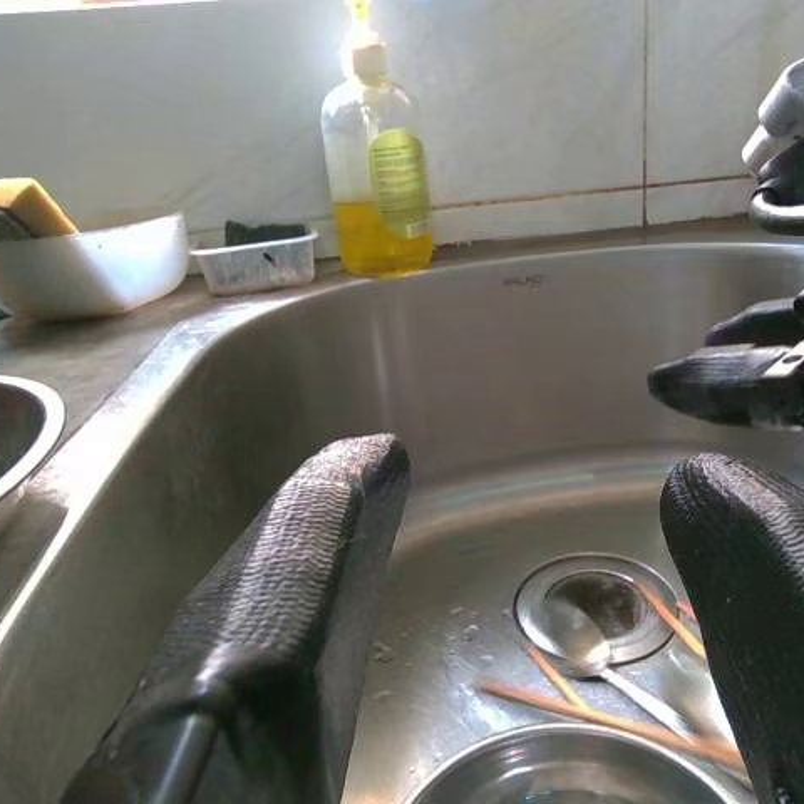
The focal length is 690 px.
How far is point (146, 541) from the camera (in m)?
0.252
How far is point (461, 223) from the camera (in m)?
0.560
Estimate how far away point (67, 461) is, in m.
0.251
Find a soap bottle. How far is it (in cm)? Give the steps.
Pixel: (376, 159)
Opposite edges: (323, 145), (414, 132)
Apparent span = √((414 − 323)² + (145 − 132)²) = 92 px
Physical span ≈ 6.4 cm
Distance = focal length × physical span / apparent span = 690 × 6.4 / 92 = 48.0 cm
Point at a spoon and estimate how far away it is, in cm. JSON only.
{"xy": [577, 640], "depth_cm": 43.3}
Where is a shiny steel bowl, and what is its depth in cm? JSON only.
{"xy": [561, 762], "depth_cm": 32.5}
